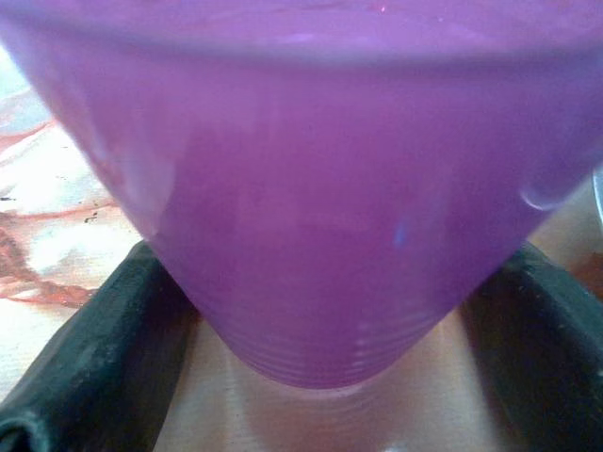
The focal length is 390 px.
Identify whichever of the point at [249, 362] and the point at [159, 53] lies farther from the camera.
The point at [159, 53]
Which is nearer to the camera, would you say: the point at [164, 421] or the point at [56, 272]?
The point at [164, 421]
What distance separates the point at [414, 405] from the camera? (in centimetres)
8.4cm
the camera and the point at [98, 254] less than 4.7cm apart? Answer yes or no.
No
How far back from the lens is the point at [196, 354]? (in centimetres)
9.3cm
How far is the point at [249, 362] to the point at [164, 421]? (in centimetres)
2.2cm
